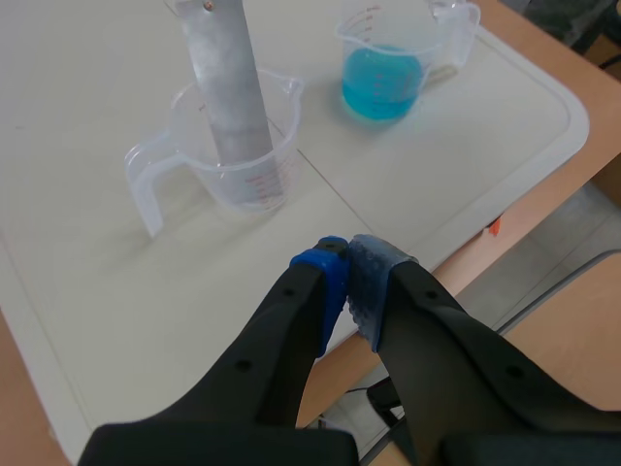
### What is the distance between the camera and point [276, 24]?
43.8 centimetres.

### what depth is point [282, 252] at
31.8 centimetres.

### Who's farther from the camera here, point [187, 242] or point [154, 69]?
Point [154, 69].

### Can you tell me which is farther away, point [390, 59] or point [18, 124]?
Point [18, 124].

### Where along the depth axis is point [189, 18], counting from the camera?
20.4 centimetres.

